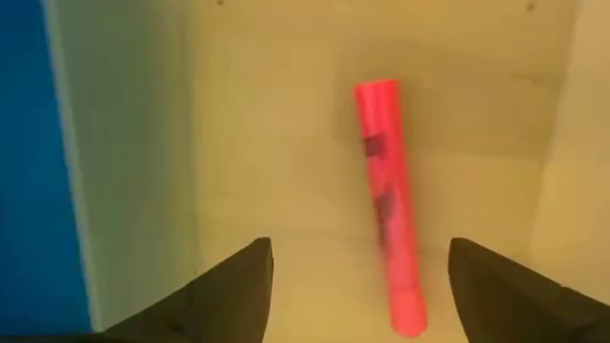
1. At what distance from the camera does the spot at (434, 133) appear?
roughly 6.6 inches
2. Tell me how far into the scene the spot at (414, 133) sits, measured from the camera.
roughly 6.7 inches
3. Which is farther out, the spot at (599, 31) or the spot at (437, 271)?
the spot at (437, 271)
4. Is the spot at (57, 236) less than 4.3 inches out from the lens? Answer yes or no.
no
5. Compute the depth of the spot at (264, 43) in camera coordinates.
roughly 7.1 inches
